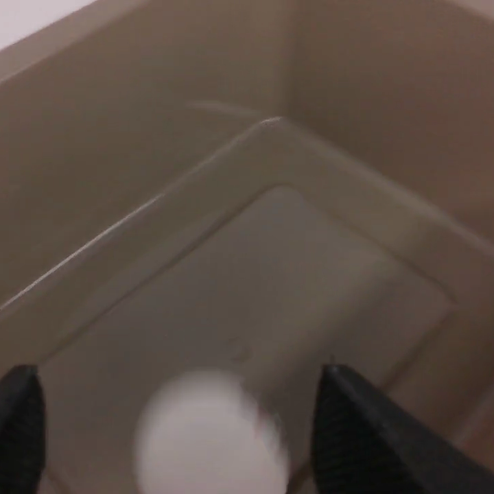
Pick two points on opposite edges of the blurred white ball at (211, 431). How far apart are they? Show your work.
Physical size ~ 5.3 cm
Edge pixels: (136, 431), (280, 431)
Size in the image = 280 - 136 = 144 px
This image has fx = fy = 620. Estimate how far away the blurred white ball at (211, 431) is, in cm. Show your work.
Distance from the camera = focal length * physical size / size in the image = 620 * 5.3 / 144 = 22.8 cm
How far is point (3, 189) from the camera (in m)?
0.23
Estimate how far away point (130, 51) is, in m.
0.24
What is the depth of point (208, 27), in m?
0.26
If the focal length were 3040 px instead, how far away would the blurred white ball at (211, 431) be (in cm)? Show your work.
Distance from the camera = focal length * physical size / size in the image = 3040 * 5.3 / 144 = 111.9 cm
